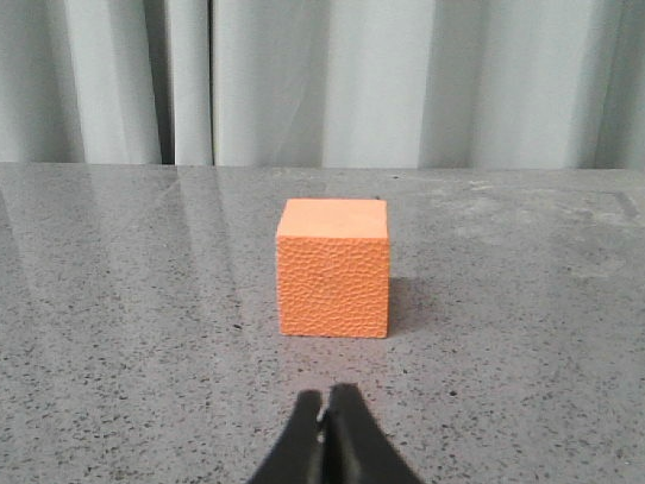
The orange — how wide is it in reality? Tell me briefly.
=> Measured across, the orange comes to 2.3 inches.
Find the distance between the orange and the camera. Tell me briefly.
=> The orange lies at roughly 12.1 inches from the camera.
